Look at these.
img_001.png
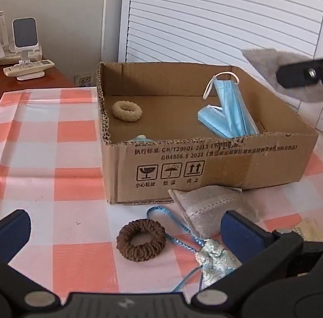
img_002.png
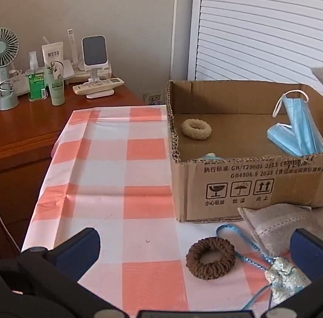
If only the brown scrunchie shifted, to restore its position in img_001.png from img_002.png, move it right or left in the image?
left
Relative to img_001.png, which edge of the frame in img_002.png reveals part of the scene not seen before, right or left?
left
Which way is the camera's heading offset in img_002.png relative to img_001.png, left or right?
left
